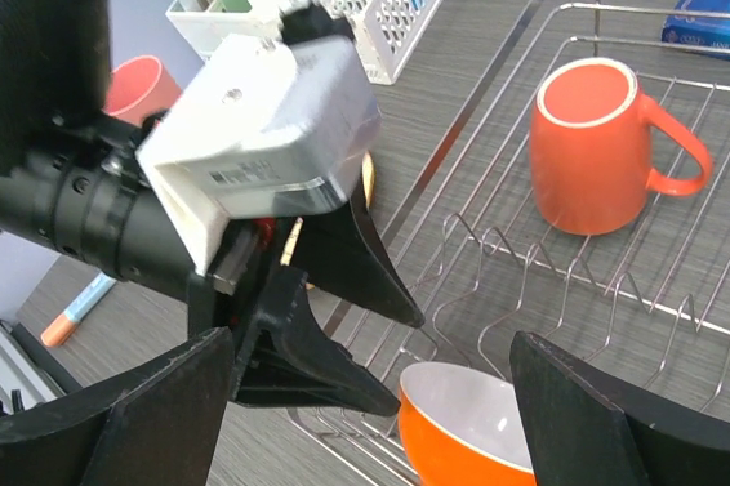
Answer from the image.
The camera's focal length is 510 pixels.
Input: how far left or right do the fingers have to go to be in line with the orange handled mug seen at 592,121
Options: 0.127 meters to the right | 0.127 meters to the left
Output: 0.127 meters to the right
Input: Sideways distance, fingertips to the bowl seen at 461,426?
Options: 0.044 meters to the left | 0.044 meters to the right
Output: 0.044 meters to the right
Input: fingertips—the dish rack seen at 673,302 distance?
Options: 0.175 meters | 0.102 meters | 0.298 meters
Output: 0.298 meters
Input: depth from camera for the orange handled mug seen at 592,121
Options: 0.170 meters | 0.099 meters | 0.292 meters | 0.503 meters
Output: 0.292 meters
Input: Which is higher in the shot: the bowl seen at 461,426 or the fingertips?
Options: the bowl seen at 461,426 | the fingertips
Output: the fingertips
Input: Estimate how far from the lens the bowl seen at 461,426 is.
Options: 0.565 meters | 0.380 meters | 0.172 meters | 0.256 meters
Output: 0.256 meters
